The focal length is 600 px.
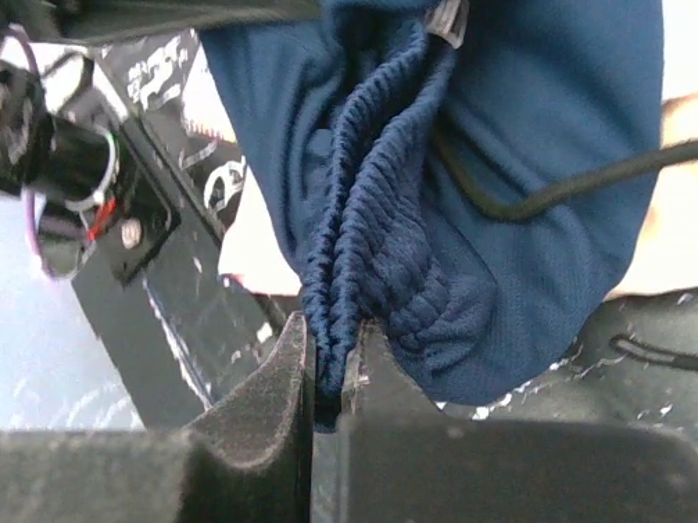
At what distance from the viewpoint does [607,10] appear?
195 mm

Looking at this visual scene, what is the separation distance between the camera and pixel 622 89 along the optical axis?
0.194 meters

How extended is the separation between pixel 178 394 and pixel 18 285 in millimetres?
229

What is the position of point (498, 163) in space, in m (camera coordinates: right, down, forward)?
(0.051, -0.033, 0.202)

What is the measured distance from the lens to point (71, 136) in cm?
43.5

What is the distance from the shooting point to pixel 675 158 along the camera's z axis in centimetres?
19.0

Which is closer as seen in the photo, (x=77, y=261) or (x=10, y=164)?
(x=10, y=164)

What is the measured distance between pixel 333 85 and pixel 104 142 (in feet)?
1.083

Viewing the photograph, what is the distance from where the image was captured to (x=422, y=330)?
16.0 centimetres

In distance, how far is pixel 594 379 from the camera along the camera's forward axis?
10.13 inches

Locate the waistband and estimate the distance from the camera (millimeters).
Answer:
(365, 196), 146 millimeters

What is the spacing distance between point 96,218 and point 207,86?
14.2 centimetres

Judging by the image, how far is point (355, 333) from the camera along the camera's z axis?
4.87 inches

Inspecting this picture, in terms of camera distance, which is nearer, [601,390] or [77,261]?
[601,390]

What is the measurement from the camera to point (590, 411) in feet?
0.838

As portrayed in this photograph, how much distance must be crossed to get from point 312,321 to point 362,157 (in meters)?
0.049

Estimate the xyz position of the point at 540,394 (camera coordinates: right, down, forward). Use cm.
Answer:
(8.7, 6.0, 26.8)
